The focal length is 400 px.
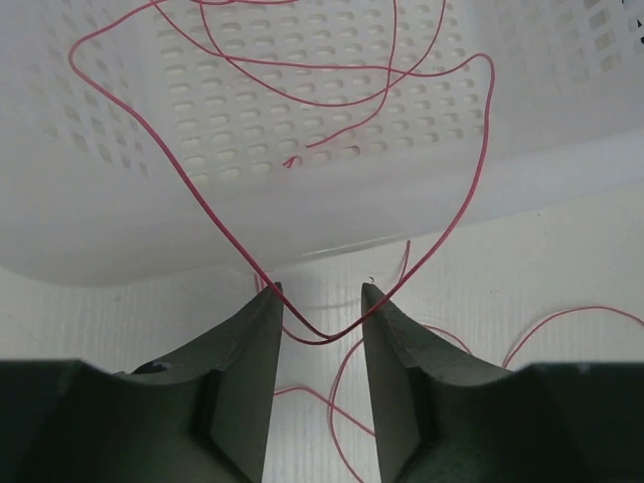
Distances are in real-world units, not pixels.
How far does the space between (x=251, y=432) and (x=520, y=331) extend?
7.40 inches

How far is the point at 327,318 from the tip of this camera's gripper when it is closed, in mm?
59

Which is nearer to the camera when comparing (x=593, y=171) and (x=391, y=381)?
(x=391, y=381)

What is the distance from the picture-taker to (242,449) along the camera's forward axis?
0.264 ft

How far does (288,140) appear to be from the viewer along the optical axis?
0.673ft

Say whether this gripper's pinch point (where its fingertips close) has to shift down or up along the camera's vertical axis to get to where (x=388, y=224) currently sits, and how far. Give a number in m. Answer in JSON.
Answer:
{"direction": "up", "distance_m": 0.030}

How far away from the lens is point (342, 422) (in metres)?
0.200

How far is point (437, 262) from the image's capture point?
220 mm

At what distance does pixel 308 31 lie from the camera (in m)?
0.213

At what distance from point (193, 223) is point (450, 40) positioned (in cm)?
17.9

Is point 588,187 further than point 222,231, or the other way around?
point 588,187

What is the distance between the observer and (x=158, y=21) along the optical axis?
19.8cm

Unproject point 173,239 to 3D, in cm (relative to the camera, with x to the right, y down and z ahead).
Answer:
(-7.3, -0.4, 19.1)

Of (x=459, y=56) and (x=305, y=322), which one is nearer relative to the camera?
(x=305, y=322)

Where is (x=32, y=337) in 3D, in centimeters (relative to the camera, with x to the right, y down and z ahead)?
(-13.2, 4.1, 17.7)

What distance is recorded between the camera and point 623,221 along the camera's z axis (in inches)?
9.79

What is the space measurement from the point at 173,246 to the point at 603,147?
26.7 cm

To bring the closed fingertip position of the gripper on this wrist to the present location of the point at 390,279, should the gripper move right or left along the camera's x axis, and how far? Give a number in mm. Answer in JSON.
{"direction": "right", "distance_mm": 38}

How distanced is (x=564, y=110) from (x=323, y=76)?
0.407 feet

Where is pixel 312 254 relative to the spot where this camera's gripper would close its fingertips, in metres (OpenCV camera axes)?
(-0.005, -0.014, 0.057)

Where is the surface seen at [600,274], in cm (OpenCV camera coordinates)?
(17.0, 1.6, 24.1)

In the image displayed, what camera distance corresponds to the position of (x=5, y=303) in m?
0.177

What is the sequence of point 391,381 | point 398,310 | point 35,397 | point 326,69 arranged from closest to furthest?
1. point 35,397
2. point 391,381
3. point 398,310
4. point 326,69

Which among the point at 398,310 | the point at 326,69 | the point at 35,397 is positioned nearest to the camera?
the point at 35,397

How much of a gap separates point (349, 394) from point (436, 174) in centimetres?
12.9

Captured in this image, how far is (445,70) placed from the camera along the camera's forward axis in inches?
8.90

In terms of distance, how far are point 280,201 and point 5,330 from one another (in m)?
0.138
